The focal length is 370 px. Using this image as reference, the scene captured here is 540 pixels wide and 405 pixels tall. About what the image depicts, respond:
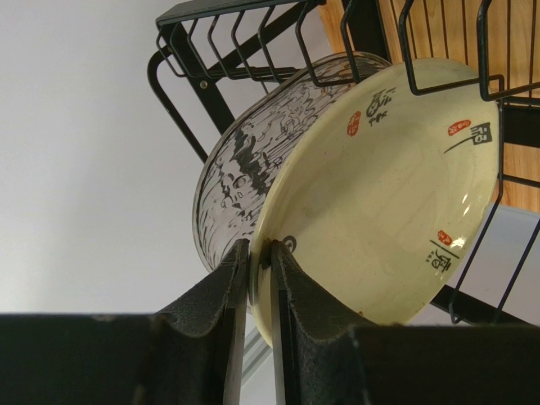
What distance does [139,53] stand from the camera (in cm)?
34.9

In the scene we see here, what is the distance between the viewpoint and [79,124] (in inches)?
13.15

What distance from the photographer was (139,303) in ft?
1.367

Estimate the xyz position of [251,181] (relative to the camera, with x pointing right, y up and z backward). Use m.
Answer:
(-0.008, 0.008, -0.149)

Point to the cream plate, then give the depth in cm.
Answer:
(379, 194), 17.8 cm

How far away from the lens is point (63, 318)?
0.034m

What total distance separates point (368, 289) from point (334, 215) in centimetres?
5.6

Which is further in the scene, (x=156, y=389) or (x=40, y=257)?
(x=40, y=257)

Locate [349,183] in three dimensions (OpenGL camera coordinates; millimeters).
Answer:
(35, 9, -164)

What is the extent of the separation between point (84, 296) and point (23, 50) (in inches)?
9.40

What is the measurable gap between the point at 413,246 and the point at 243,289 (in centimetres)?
12.7

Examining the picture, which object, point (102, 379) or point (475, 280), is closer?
point (102, 379)

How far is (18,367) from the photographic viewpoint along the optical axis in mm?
31

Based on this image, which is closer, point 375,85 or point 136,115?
point 375,85

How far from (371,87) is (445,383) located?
11.3 cm

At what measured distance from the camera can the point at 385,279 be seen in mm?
202

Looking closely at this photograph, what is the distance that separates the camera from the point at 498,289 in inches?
18.02

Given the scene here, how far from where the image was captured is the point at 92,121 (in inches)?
13.38
